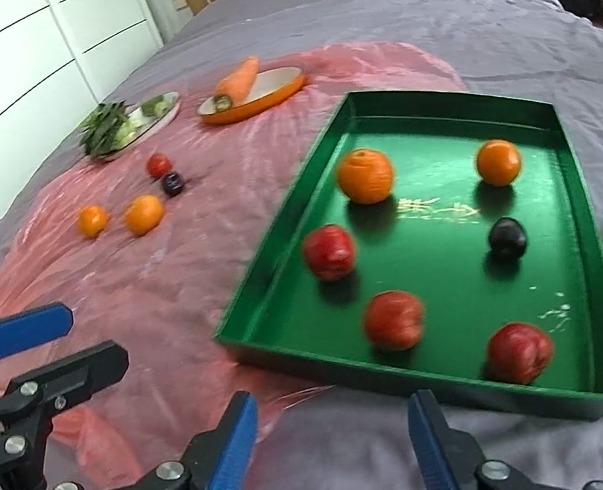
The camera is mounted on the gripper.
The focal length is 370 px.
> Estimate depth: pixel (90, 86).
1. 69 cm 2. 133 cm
2
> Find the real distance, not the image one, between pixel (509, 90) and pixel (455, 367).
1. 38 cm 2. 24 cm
1
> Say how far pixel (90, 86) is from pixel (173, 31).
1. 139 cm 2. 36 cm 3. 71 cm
3
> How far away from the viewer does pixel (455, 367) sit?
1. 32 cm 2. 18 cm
2
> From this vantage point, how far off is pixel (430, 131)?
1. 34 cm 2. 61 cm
1
